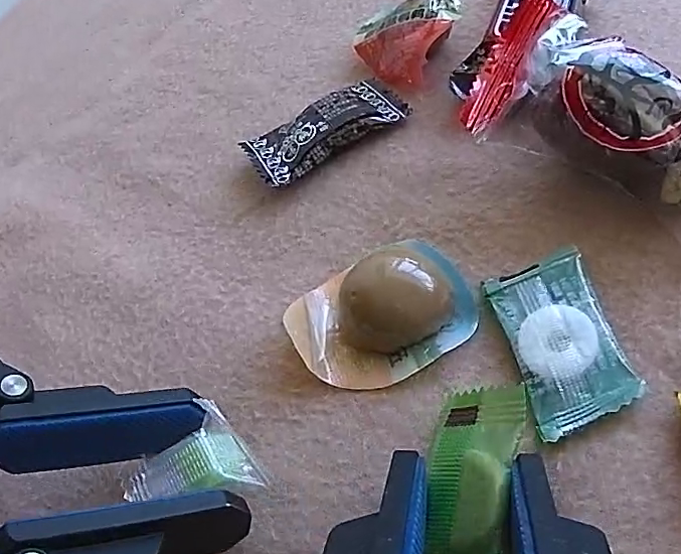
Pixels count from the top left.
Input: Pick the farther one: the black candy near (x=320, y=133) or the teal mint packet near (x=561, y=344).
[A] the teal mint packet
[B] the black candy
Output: B
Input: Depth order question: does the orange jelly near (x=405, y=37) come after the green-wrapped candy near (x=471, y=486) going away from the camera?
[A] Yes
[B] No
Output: A
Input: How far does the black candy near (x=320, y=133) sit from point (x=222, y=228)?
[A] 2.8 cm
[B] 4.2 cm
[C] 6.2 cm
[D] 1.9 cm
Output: B
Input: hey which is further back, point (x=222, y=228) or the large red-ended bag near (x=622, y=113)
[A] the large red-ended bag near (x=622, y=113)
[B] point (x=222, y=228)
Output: B
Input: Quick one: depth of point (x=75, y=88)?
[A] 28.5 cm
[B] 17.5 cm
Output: A
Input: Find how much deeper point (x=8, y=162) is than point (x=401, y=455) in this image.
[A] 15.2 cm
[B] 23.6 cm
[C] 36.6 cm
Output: A
